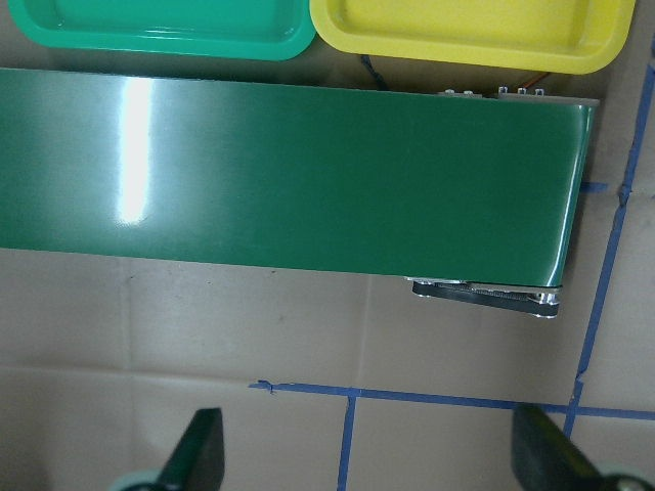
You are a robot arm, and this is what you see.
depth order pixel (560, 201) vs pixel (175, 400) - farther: Pixel (175, 400).
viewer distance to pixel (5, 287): 49.3 cm.
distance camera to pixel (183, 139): 37.7 cm.
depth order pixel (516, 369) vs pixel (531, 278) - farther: Pixel (516, 369).
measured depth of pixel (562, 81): 42.4 cm.
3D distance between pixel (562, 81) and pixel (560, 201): 12.1 cm.
